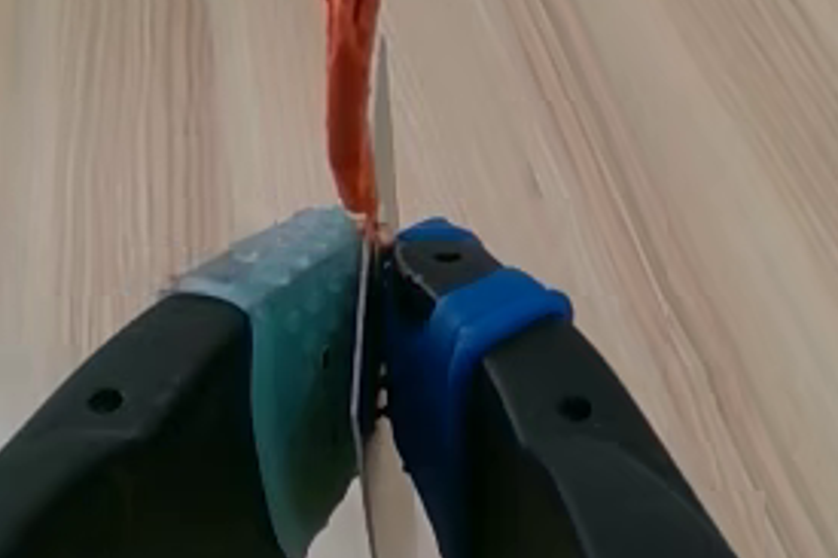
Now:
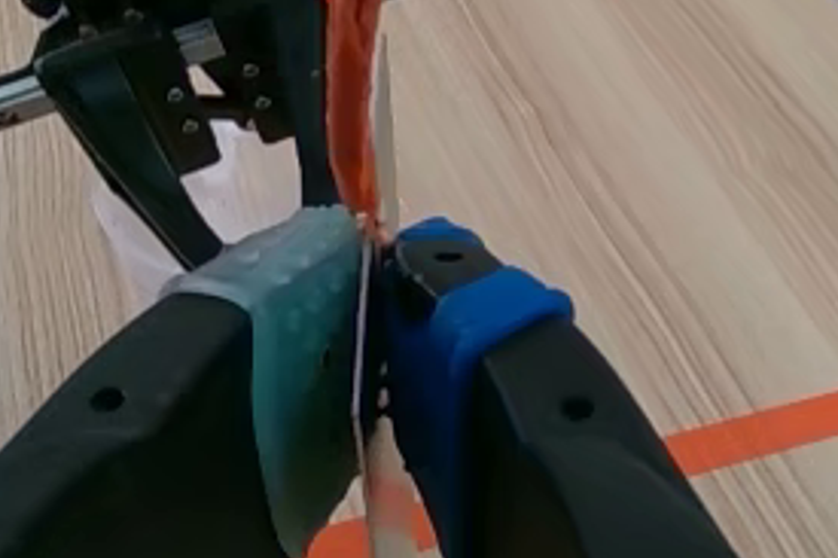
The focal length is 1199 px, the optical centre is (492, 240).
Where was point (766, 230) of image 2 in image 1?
out of view
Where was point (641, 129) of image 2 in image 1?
[837, 396]
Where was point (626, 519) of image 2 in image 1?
on the gripper
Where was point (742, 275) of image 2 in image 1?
out of view
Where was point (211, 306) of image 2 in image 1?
on the gripper
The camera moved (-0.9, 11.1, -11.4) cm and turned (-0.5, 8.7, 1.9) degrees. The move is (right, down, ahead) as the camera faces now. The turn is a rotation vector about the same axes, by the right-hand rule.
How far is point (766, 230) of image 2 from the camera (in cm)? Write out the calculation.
In image 1: out of view, so can't triangulate
Depth by eye ~ 56.4 cm
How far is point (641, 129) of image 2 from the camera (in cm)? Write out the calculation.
In image 1: (837, 396)
Lens distortion: small
With the camera's turn undone = (837, 396) rotated by (0.5, -8.7, -1.9) degrees = (651, 372)
Shift in y = 372 - 129 = 243 px
Pixels from centre = 372 - 240 = 132 px
Depth = (focal length * move down - pixels from centre * move ahead) / shift = (1199 * 11.1 - 132 * (-11.4)) / 243 = (13308.9 - (-1504.8)) / 243 = 14813.7 / 243 = 61.0 cm
